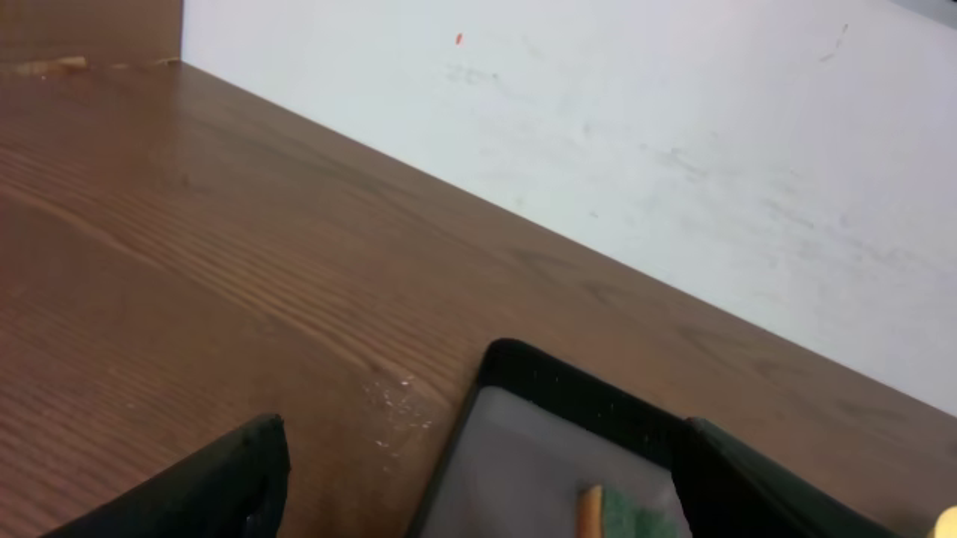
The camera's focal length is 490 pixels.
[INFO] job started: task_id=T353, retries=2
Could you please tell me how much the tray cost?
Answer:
I'm sorry, but the tray's price can't be told from the photo.
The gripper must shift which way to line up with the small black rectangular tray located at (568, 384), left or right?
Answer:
right
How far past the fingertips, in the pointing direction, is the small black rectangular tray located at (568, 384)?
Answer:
roughly 8.1in
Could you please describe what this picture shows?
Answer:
The picture shows a brown wood-grain surface beside a white wall-like surface, with a dark-rimmed grey tray holding something green and orange-brown, and two dark gripper fingers at the bottom edge.
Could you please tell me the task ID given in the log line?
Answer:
The task ID is T353.
